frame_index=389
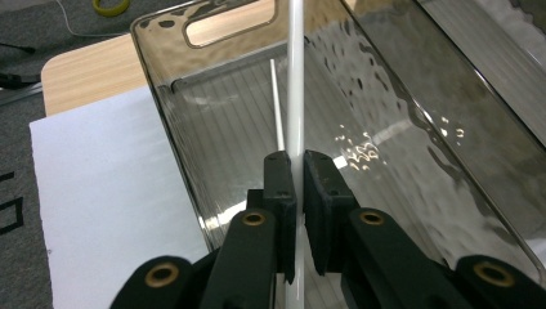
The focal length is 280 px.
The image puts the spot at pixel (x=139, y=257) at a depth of 215 millimeters.
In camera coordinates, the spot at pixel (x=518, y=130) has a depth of 174 millimeters.
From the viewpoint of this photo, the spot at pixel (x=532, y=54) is 282 millimeters away.
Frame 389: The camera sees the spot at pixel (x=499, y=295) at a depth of 50 millimeters.
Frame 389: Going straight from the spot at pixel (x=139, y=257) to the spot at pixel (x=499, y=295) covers 226 millimeters.
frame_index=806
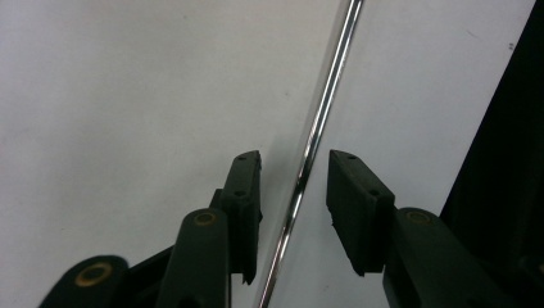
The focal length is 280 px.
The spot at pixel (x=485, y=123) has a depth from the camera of 130 millimeters.
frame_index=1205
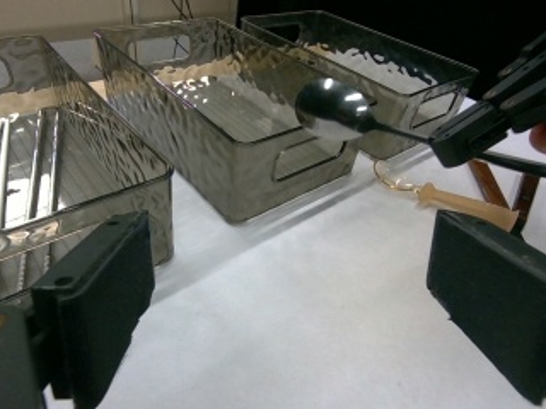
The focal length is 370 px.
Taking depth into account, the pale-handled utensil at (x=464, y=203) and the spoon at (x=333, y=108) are 174 millimeters apart.
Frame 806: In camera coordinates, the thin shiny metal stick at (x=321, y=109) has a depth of 127 millimeters.
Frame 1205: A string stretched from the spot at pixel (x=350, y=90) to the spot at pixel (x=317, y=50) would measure 394 millimeters.
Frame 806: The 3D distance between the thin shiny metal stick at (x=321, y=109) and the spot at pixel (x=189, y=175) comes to 67 millimeters.
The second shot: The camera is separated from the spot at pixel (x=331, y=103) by 127 millimeters.
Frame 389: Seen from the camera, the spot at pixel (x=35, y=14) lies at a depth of 1229 millimeters.
